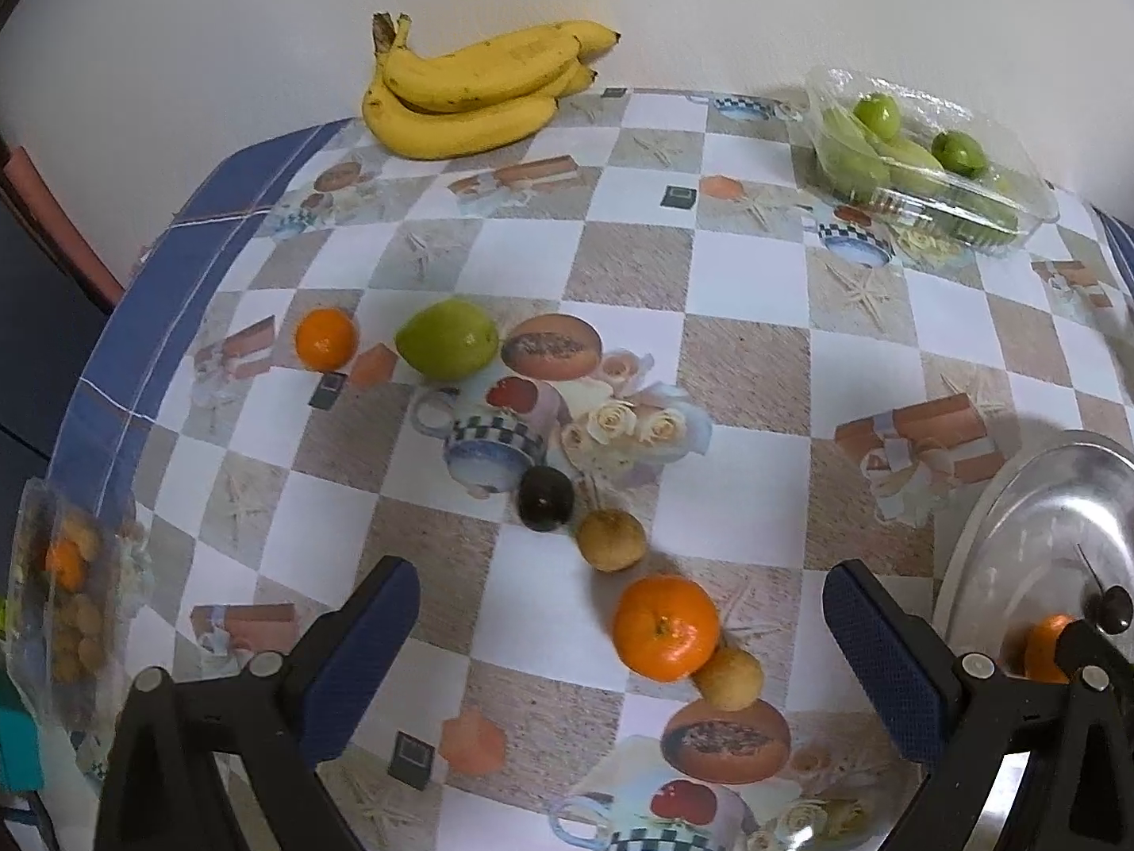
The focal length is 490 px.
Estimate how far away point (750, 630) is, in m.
0.184
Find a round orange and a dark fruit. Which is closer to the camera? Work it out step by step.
Round orange: pixel (668, 619), depth: about 15.8 cm
Dark fruit: pixel (544, 497), depth: about 19.5 cm
Depths: 15.8 < 19.5
Closer: round orange
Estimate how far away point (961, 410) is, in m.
0.217
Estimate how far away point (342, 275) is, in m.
0.289
